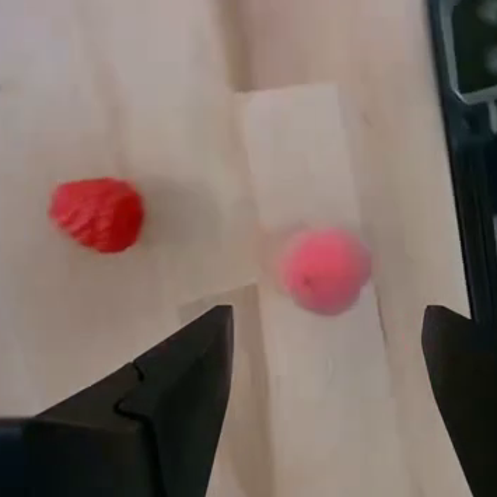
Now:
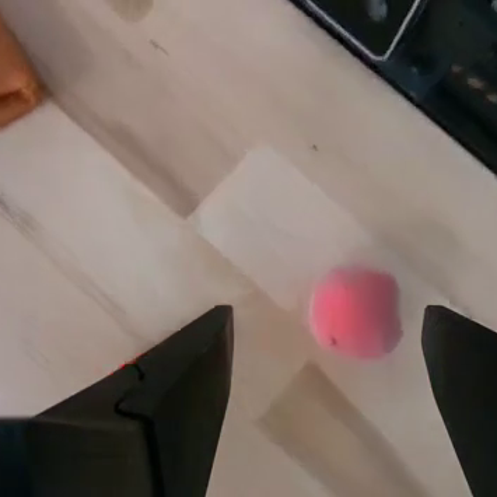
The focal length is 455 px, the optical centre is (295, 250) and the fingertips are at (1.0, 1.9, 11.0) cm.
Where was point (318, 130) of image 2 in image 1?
[377, 110]
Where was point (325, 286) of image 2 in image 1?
[321, 239]
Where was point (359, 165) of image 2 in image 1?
[386, 160]
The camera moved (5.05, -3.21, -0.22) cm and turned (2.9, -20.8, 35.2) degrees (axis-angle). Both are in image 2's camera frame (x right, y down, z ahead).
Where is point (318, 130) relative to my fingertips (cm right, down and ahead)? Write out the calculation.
In image 1: (377, 110)
Lens distortion: small
Without the rotation = (377, 110) rotated by (-2.9, 20.8, -35.2) degrees = (449, 46)
Disparity in x = 449 − 318 = 131 px
Pixels from centre = 449 − 295 = 154 px
Depth = (focal length × move right − pixels from centre × move ahead) ÷ disparity = (455 × 5.05 − 154 × (-0.22)) ÷ 131 = (2297.75 − (-33.88)) ÷ 131 = 2331.63 ÷ 131 = 17.8 cm
Right of the camera = (x − centre x) × depth ÷ focal length = (318 − 295) × 17.8 ÷ 455 = 0.9 cm
Down from the camera = (y − centre y) × depth ÷ focal length = (130 − 250) × 17.8 ÷ 455 = -4.7 cm
Offset = (right, down, depth) − fingertips = (0.9, -4.7, 17.8) − (1.0, 1.9, 11.0) = (-0.1, -6.6, 6.8) cm
Between the fingers? no
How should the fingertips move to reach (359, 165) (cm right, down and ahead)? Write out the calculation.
In image 1: (386, 160)
Lens distortion: small
Without the rotation = (386, 160) rotated by (-2.9, 20.8, -35.2) degrees = (491, 80)
Disparity in x = 491 − 359 = 132 px
Pixels from centre = 491 − 295 = 196 px
Depth = (focal length × move right − pixels from centre × move ahead) ÷ disparity = (455 × 5.05 − 196 × (-0.22)) ÷ 132 = (2297.75 − (-43.12)) ÷ 132 = 2340.87 ÷ 132 = 17.7 cm
Right of the camera = (x − centre x) × depth ÷ focal length = (359 − 295) × 17.7 ÷ 455 = 2.5 cm
Down from the camera = (y − centre y) × depth ÷ focal length = (165 − 250) × 17.7 ÷ 455 = -3.3 cm
Offset = (right, down, depth) − fingertips = (2.5, -3.3, 17.7) − (1.0, 1.9, 11.0) = (1.5, -5.2, 6.7) cm
Between the fingers? no
